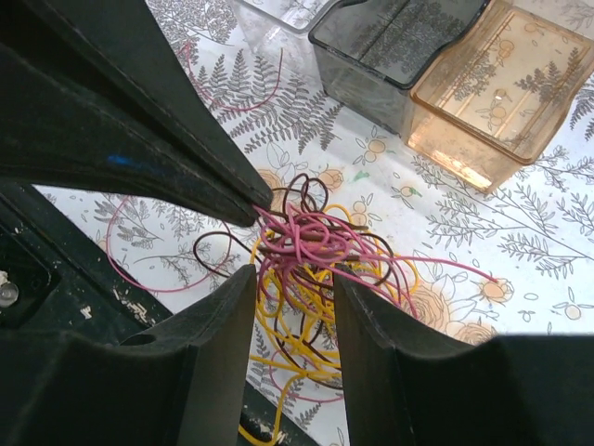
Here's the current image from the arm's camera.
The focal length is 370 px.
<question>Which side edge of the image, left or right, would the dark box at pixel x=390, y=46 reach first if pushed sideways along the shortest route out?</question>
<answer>right</answer>
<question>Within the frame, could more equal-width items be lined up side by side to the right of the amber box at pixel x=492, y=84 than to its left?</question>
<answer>no</answer>
